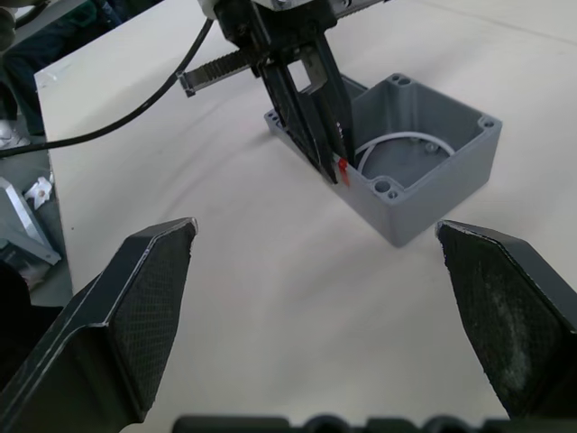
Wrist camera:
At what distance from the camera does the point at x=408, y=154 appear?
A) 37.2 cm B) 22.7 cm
B
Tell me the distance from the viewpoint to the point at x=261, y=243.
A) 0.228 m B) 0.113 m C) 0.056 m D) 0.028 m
A
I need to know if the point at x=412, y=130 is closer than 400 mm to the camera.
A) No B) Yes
B
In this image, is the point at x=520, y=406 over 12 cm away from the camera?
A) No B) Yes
A
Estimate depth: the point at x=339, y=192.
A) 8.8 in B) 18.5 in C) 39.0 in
A
